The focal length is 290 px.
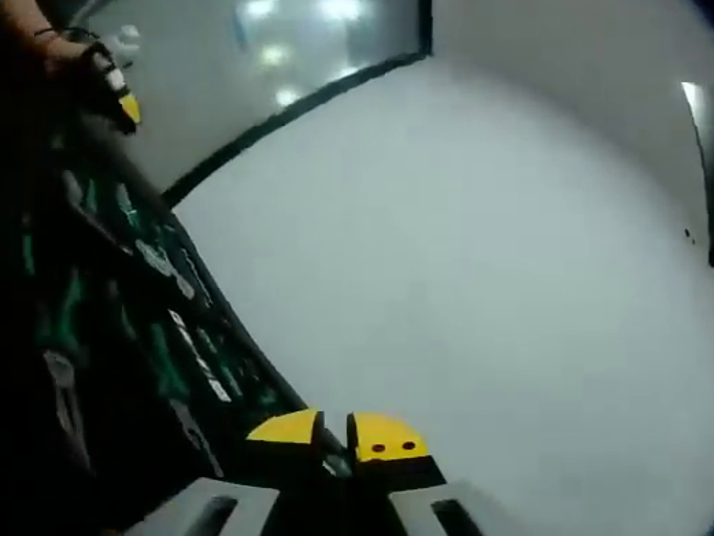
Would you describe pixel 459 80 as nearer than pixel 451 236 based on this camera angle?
No

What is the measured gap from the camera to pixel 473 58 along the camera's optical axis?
3.952ft

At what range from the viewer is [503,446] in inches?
19.29

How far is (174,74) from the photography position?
0.639m

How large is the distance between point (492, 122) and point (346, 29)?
72.6cm

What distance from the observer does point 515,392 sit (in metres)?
0.543

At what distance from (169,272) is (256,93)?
934mm

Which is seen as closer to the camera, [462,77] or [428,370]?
[428,370]

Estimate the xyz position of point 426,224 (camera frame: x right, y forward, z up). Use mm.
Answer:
(192, 773, 121)

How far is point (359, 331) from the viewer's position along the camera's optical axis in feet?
2.165

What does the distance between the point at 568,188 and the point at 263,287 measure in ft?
3.422

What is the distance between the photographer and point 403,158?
897 millimetres

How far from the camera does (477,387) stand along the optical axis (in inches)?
22.28

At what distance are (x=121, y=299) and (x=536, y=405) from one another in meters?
0.748

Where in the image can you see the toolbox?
(108,321)

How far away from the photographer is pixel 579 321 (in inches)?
23.22

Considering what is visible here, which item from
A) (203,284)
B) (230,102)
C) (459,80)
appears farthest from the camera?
(459,80)

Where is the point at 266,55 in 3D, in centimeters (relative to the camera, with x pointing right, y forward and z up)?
(-31.6, 81.8, 79.0)
